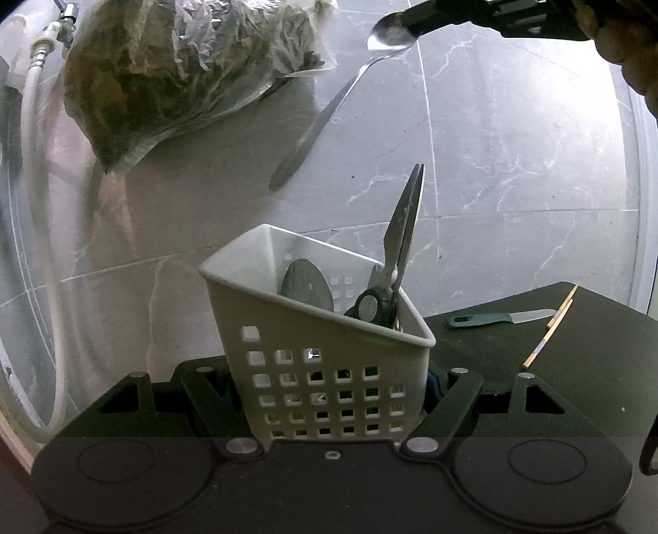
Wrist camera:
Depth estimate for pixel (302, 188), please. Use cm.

approx. 35.0 cm

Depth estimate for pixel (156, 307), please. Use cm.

approx. 34.2 cm

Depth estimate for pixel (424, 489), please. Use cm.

approx. 4.5 cm

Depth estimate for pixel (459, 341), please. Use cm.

approx. 35.9 cm

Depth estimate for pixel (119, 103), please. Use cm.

approx. 15.8 cm

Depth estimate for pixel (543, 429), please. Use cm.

approx. 5.5 cm

